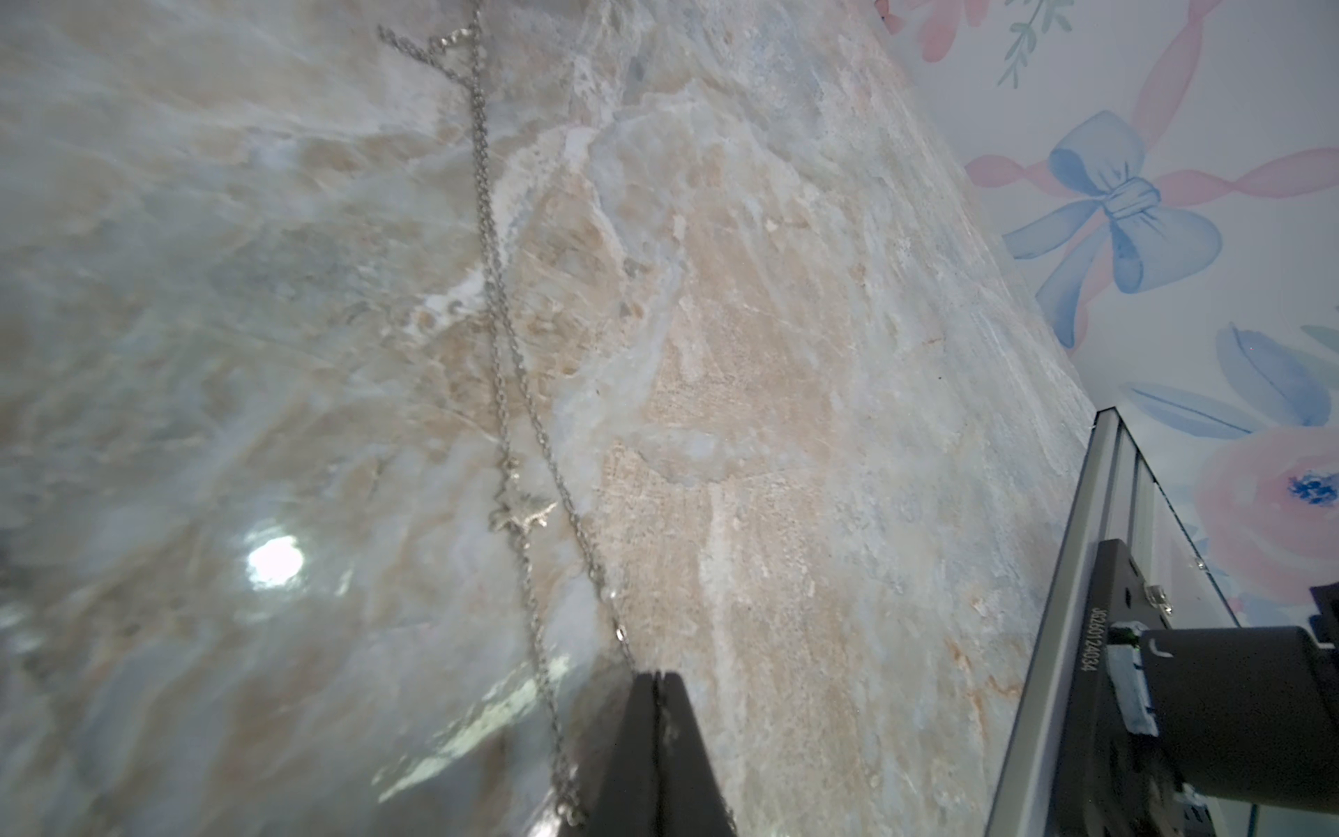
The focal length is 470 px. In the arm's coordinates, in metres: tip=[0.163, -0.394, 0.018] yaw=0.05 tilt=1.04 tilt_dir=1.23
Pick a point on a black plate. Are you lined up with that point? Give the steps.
Black plate: pixel (1091, 642)
Going straight down, the gripper lands at: (642, 689)
Error right in the picture ≈ 0.248 m
Error up in the picture ≈ 0.015 m
Picture right, in the arm's axes = (cos(yaw), sin(yaw)) = (cos(0.05), sin(0.05)) = (0.999, 0.050)
Picture up, in the arm's axes = (-sin(yaw), cos(yaw)) = (-0.050, 0.999)
Move = error right × picture right + error up × picture up = 0.248 × (0.999, 0.050) + 0.015 × (-0.050, 0.999) = (0.247, 0.027) m
New position = tip + move = (0.163, -0.394) + (0.247, 0.027) = (0.410, -0.367) m
Length of the move = √(0.247² + 0.027²) = 0.248 m
Lined up (within 0.02 m)? 0.248 ≥ 0.02, so no
